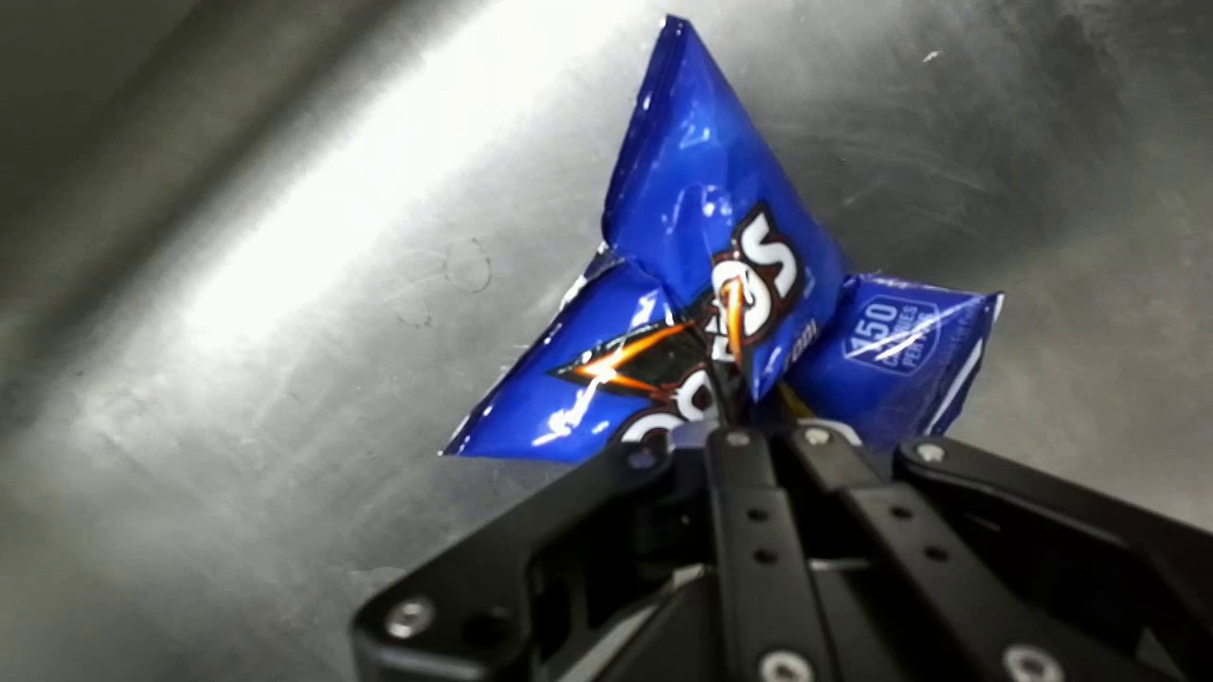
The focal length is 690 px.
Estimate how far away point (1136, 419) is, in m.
0.219
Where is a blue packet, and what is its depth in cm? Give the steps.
Pixel: (709, 224)
Endpoints: (631, 262), (778, 164)
Span in pixels = √((778 - 631)² + (262 - 164)²) = 177 px
Actual span ≈ 3.8 cm
Depth = focal length · actual span / span in pixels = 690 · 3.8 / 177 = 14.8 cm
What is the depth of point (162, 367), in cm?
23.3
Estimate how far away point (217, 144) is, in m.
0.204
